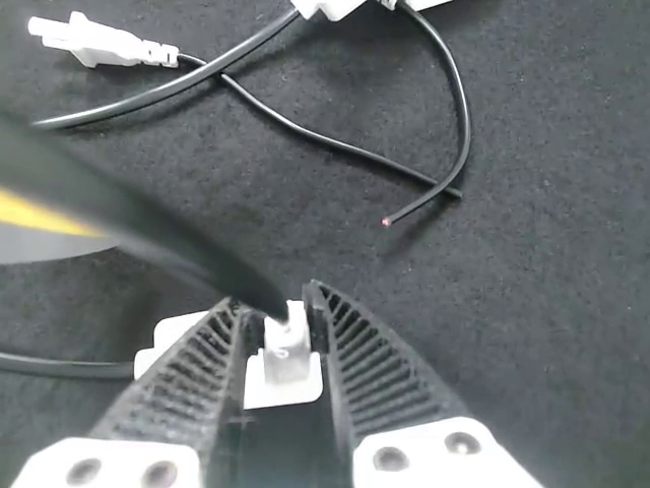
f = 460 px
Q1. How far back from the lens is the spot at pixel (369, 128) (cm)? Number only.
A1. 18.3

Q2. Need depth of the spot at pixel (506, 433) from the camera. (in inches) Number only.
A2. 5.7

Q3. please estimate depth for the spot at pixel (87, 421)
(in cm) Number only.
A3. 14.6

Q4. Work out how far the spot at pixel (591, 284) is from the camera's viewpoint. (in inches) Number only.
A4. 6.4

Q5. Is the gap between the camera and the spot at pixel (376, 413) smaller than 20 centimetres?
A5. Yep

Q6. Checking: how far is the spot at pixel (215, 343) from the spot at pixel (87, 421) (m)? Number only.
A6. 0.074

